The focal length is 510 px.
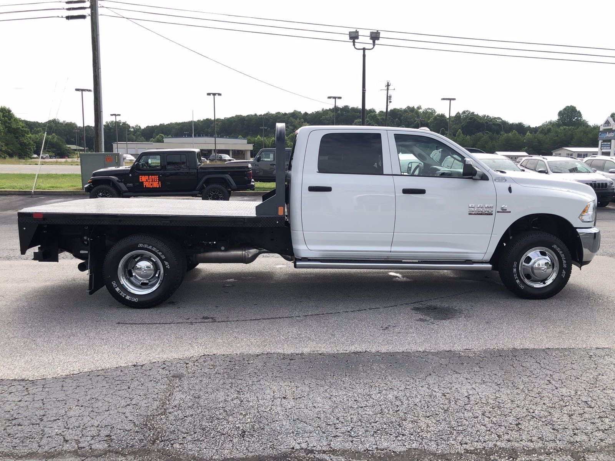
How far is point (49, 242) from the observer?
6.15m

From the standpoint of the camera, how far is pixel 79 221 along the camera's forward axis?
583cm

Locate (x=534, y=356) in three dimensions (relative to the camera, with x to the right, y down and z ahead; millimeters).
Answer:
(2032, 1132, 4570)

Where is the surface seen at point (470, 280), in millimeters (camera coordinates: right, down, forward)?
(2382, 728, 7457)

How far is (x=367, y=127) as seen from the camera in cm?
619

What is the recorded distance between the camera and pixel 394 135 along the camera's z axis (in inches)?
245

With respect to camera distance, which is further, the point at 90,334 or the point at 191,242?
the point at 191,242

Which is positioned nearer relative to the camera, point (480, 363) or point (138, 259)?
point (480, 363)

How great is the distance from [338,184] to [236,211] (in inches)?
54.4

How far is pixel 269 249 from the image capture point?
6266 millimetres

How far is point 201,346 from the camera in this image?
4789 millimetres

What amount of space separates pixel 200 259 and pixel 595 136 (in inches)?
3448

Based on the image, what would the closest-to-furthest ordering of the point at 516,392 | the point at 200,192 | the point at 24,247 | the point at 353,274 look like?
the point at 516,392
the point at 24,247
the point at 353,274
the point at 200,192

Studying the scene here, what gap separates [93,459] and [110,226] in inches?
139

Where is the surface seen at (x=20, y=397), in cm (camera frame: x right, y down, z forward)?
(-212, 123, 376)

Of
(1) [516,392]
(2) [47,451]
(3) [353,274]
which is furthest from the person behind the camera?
(3) [353,274]

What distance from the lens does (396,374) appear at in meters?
4.17

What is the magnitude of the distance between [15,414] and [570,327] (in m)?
5.14

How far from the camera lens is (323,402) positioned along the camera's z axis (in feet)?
12.1

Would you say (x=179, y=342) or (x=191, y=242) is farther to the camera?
(x=191, y=242)

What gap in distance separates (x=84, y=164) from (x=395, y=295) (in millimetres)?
18607

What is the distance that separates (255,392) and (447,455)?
57.8 inches

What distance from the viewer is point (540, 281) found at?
6348mm
